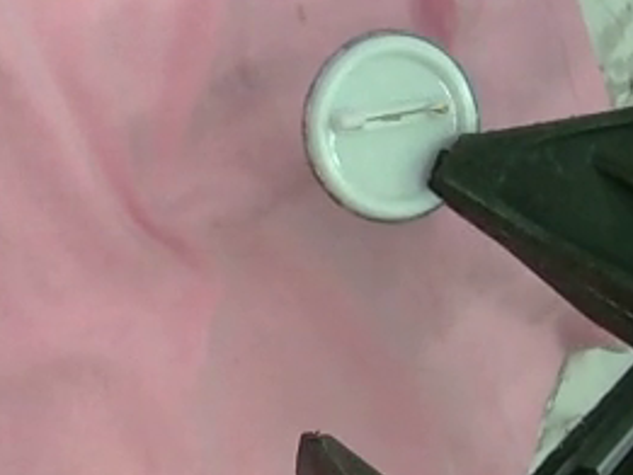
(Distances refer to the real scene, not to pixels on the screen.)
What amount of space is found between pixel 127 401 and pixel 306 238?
8.5 cm

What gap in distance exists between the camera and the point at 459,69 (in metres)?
0.23

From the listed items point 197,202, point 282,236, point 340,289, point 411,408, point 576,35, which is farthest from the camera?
point 576,35

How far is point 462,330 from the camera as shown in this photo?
0.38 m

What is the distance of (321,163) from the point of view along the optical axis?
0.21 meters

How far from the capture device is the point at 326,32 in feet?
1.02

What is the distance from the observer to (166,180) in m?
0.26

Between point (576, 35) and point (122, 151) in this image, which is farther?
point (576, 35)

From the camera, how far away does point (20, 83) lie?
0.22 metres

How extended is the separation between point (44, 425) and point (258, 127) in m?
0.11

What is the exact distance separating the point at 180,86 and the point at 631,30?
11.98 inches

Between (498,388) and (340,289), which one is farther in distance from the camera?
(498,388)

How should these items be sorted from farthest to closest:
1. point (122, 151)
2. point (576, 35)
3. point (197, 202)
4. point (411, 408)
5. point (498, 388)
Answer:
1. point (576, 35)
2. point (498, 388)
3. point (411, 408)
4. point (197, 202)
5. point (122, 151)

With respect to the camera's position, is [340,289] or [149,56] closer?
[149,56]

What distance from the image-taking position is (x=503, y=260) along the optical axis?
39.9cm

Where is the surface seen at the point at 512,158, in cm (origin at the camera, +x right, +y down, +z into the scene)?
(4.3, -1.7, 22.8)

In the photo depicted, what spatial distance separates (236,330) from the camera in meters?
0.28

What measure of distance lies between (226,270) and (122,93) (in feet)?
0.20

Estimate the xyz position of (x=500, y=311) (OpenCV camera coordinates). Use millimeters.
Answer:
(73, 31, 400)

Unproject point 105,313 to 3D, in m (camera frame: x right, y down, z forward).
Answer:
(-0.055, 0.020, 0.241)

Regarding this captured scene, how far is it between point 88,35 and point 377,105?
0.245ft

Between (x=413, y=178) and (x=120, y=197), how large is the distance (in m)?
0.07

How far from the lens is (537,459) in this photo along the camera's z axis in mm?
443
